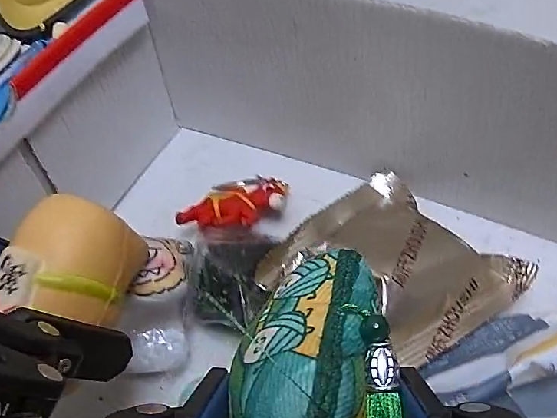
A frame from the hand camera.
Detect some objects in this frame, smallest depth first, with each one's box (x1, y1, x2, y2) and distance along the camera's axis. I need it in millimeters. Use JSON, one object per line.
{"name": "beige foil snack packet", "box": [256, 173, 537, 366], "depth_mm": 224}
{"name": "red toy figurine", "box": [176, 177, 288, 228], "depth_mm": 277}

